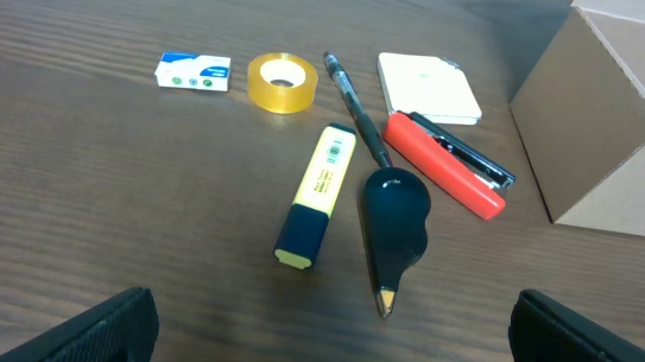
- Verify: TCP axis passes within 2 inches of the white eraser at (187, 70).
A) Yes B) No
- B
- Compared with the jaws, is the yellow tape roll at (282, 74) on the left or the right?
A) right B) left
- B
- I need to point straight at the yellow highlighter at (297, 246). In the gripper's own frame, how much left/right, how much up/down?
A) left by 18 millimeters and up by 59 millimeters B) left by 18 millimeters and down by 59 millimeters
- B
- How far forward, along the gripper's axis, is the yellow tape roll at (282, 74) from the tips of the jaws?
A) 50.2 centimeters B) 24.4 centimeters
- B
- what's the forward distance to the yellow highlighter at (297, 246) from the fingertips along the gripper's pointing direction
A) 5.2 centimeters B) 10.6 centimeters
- B
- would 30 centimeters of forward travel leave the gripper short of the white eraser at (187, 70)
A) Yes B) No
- B
